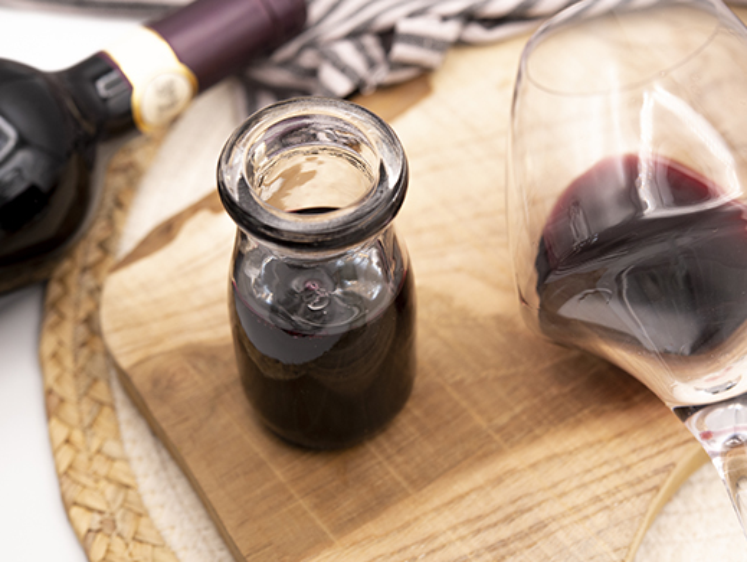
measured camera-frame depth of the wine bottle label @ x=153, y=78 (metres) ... 0.43
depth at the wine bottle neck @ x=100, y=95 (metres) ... 0.43
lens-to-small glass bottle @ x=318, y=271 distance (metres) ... 0.34
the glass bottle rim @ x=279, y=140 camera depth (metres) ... 0.34
